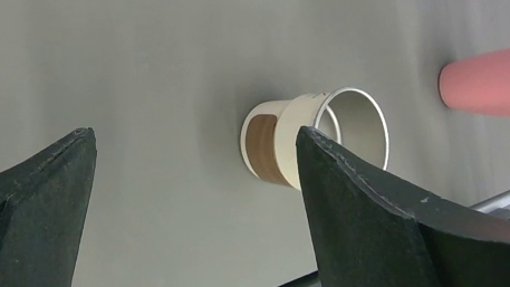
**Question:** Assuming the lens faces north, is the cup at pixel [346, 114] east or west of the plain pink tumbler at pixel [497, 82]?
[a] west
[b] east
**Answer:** a

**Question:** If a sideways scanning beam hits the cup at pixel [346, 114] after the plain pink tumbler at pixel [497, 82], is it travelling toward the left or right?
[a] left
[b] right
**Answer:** a

